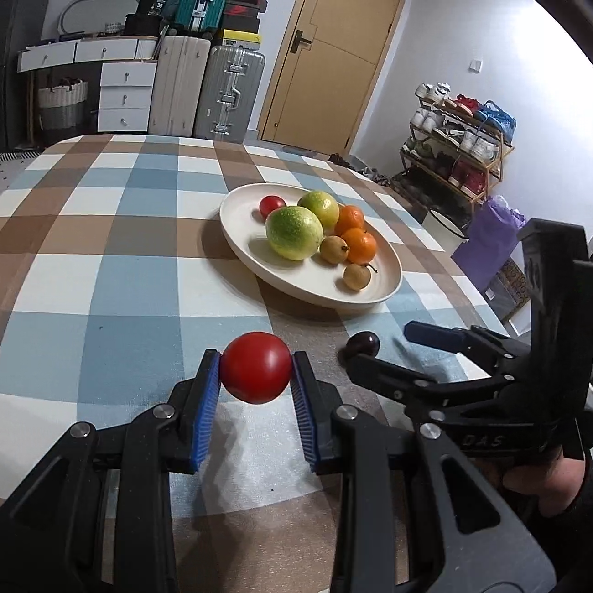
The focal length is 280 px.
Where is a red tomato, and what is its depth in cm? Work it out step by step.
Location: (257, 361)
Edge pixels: (247, 402), (264, 332)
Size in the image = √((264 − 247)² + (402 − 332)²) = 72 px
Real size ≈ 3.1 cm
Distance = focal length × real size / size in the image = 280 × 3.1 / 72 = 12.1 cm
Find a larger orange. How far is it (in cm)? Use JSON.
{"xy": [360, 241], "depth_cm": 30.7}
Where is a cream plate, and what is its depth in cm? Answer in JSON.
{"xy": [314, 281], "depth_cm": 28.3}
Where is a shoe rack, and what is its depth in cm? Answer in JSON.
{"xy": [426, 103], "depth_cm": 146.3}
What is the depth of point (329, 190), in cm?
50.8
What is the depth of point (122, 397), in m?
0.15
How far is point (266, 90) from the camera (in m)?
2.15
